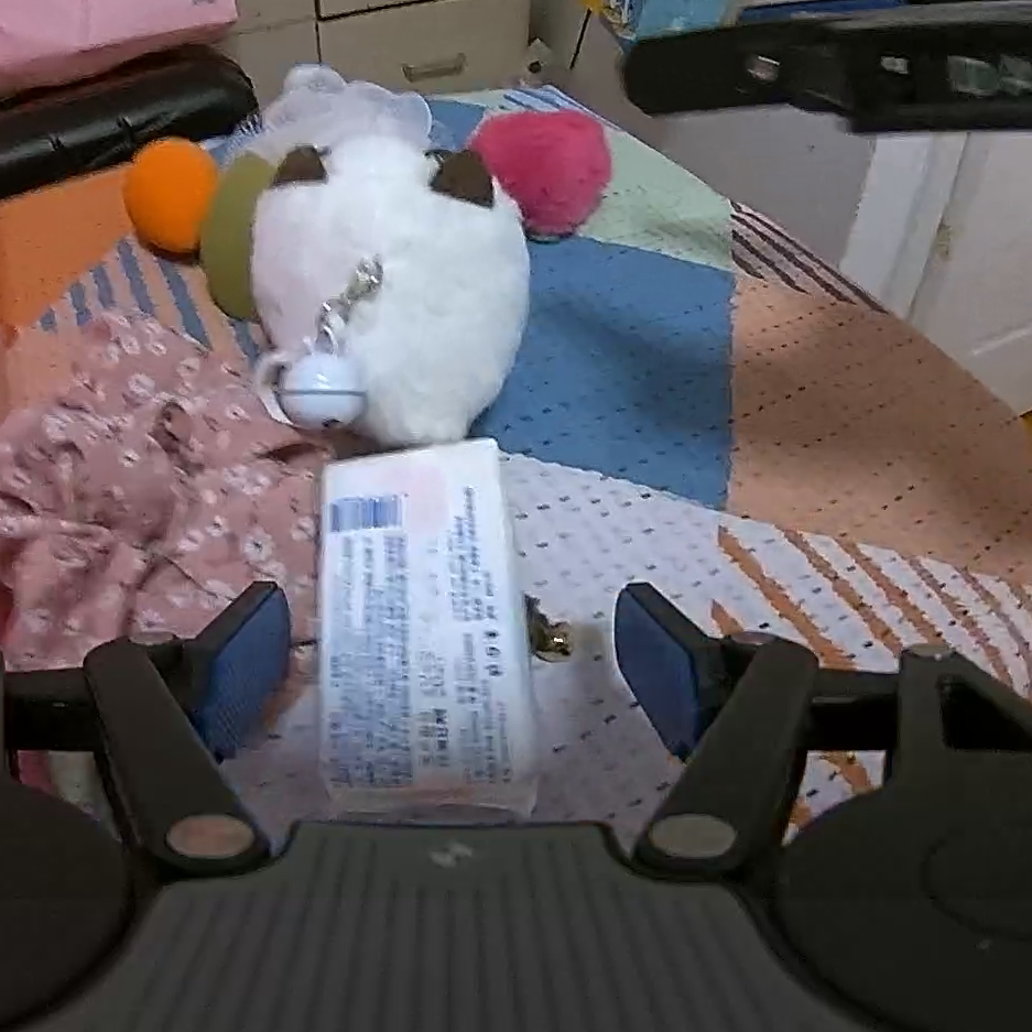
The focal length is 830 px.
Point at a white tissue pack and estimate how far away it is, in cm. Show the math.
Position in the image: (426, 620)
Opposite edges: (319, 632), (526, 626)
Size in pixels = √((526 − 319)² + (632 − 626)²) = 207 px
True size ≈ 4.2 cm
Distance = focal length × true size / size in pixels = 830 × 4.2 / 207 = 16.8 cm
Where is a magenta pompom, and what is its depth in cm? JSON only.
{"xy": [542, 161], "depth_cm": 29.8}
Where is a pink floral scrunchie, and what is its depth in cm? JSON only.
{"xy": [129, 486], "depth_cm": 17.5}
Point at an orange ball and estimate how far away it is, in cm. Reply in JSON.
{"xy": [170, 194], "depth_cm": 29.2}
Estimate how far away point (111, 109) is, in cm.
76.3
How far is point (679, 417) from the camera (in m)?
0.24
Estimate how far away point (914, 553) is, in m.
0.20
